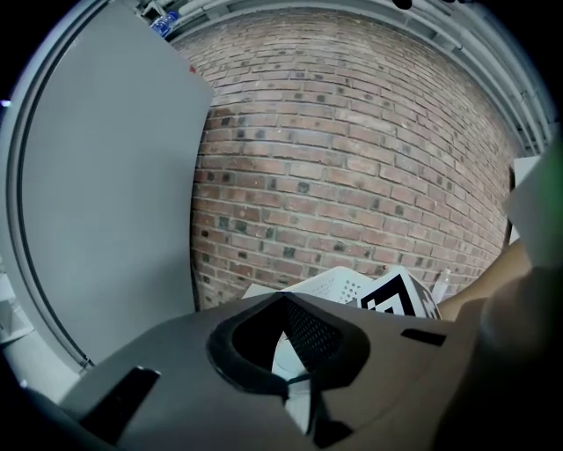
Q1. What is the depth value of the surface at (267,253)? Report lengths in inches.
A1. I'd say 19.5 in.

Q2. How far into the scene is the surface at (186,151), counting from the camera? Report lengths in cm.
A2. 35.6 cm.

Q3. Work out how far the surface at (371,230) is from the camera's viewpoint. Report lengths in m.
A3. Roughly 0.419 m.

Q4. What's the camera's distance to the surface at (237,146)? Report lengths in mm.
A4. 445 mm or so.

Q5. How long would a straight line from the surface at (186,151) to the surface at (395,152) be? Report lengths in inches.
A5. Straight line: 28.9 in.

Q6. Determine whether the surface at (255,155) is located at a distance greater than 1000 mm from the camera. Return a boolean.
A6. false

